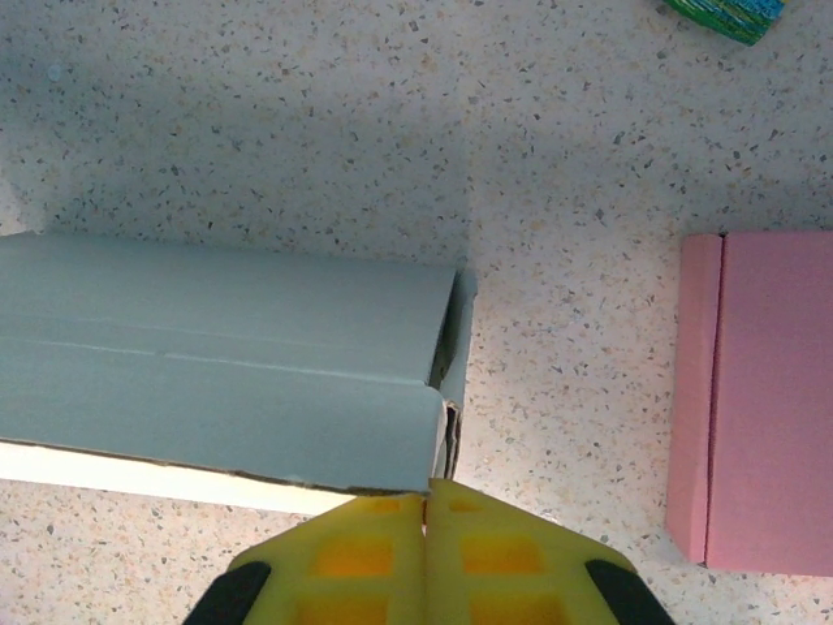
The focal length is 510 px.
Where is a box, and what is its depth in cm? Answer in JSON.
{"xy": [750, 469], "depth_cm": 19.0}
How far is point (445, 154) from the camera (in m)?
0.22
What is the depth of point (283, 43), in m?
0.22
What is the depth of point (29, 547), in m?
0.26
